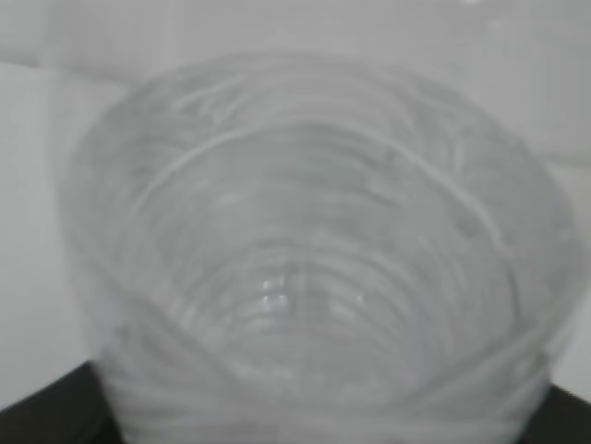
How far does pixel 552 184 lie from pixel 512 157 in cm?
3.5

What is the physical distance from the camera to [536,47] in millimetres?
334

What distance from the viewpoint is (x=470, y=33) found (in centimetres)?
33.7

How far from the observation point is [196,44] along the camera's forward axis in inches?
15.31

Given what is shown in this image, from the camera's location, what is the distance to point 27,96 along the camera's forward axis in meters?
0.390

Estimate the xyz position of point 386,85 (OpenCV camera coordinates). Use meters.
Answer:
(0.072, -0.097, 0.368)

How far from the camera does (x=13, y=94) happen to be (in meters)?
0.389

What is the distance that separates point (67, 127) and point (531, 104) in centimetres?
36.6

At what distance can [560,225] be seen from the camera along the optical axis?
32.2 centimetres

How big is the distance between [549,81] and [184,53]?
29.7cm

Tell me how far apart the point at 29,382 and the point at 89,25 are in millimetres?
313

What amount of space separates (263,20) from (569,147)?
10.70 inches

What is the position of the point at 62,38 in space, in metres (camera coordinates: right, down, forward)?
(-0.213, -0.151, 0.413)

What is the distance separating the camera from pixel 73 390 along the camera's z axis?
0.072 m

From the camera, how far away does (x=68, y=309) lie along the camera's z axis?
23.3 cm

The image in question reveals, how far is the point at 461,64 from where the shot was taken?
0.353 meters

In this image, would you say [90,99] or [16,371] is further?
[90,99]

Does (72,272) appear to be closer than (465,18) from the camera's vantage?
Yes

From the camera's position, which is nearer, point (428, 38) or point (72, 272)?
point (72, 272)

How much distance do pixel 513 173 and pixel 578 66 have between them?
89mm

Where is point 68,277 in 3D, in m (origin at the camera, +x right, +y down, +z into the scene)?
(-0.125, 0.039, 0.249)
